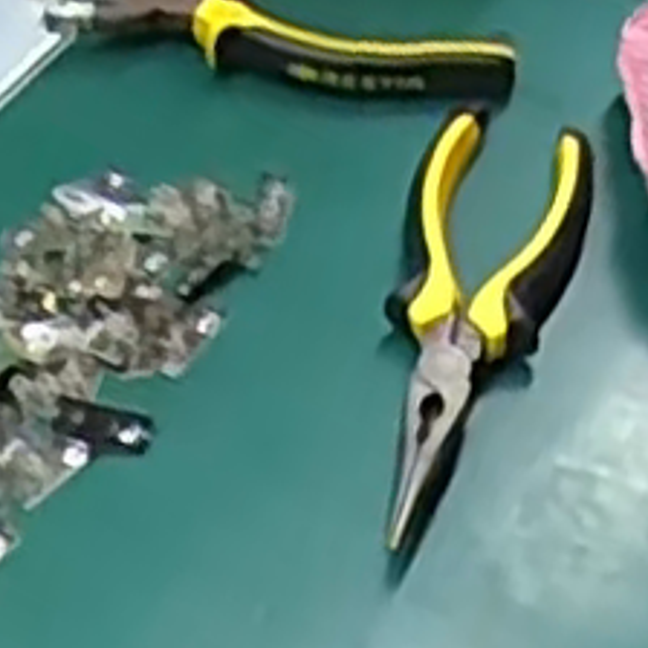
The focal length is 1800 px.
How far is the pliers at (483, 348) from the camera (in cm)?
55.2
